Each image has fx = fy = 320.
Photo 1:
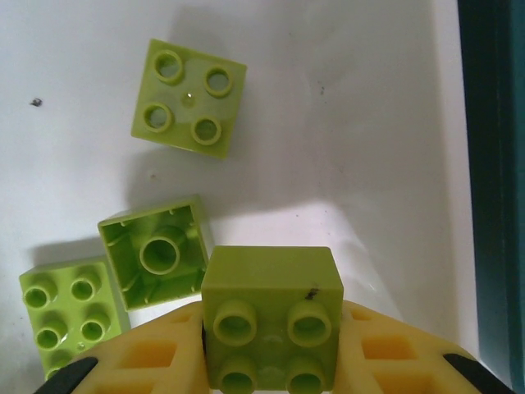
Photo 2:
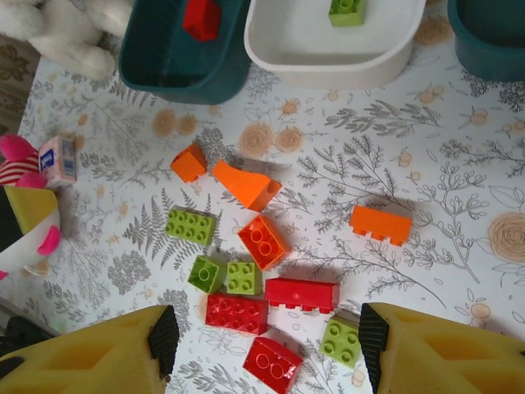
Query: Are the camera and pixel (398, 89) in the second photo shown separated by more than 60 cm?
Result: no
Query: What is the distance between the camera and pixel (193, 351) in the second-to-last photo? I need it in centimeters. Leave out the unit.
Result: 6.5
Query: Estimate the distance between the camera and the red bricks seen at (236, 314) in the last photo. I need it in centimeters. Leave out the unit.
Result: 32.1
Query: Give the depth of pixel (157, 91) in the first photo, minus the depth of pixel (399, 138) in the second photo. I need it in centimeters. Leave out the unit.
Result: -20.1
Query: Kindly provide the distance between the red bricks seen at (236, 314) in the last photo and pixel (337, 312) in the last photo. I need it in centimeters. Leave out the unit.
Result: 9.9
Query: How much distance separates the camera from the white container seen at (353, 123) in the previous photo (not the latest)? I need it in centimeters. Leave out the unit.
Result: 12.6
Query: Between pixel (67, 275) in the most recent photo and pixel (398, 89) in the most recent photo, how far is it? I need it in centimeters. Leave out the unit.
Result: 49.9
